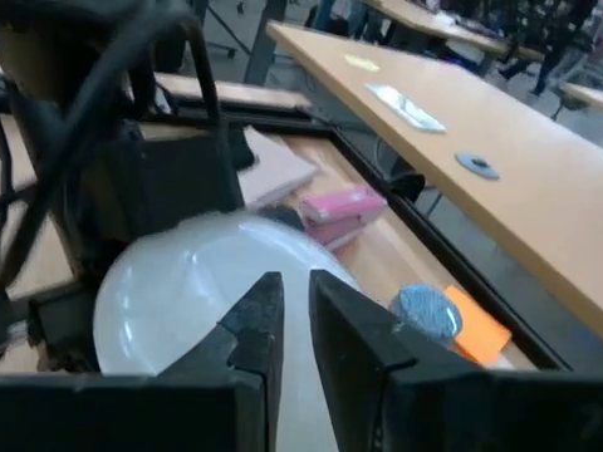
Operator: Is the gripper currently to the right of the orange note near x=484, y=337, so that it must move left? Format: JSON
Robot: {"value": false}
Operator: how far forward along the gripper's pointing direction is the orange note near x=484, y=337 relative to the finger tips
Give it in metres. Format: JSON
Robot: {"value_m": 0.240}
